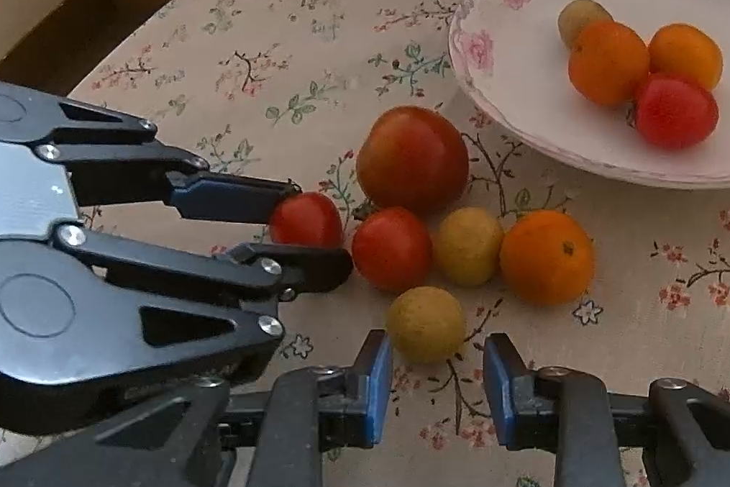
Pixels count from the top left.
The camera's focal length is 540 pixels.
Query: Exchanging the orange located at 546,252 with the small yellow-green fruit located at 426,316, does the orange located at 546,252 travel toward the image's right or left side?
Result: Left
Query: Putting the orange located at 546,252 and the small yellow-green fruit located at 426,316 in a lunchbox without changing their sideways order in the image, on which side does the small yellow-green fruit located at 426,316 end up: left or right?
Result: Left
